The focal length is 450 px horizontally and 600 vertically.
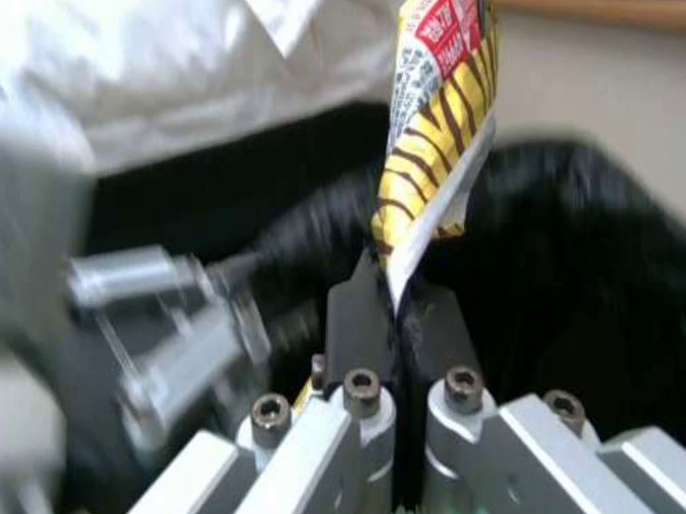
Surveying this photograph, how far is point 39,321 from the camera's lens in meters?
0.13

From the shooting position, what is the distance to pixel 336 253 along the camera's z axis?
192mm

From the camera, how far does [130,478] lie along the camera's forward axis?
135 mm

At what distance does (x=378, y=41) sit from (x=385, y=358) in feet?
1.75

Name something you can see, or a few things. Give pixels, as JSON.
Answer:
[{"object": "red-and-white label", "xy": [450, 23]}, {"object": "black bag", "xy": [629, 312]}]

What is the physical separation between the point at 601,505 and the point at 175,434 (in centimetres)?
11.9

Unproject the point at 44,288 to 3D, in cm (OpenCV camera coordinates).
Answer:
(-8.5, 0.7, 12.7)

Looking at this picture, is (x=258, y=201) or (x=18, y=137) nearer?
(x=18, y=137)

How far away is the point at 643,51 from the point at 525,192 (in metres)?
0.35

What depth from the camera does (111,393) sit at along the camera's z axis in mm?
139

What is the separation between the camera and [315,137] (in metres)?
0.67

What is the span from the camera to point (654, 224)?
17.2cm

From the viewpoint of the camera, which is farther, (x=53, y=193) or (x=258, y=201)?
(x=258, y=201)

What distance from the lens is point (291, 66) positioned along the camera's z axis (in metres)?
0.57

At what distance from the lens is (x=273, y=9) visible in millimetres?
495

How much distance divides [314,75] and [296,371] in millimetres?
454

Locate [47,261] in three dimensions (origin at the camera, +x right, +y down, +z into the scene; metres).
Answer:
(-0.082, 0.001, 0.125)

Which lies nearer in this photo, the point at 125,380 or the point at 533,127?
the point at 125,380
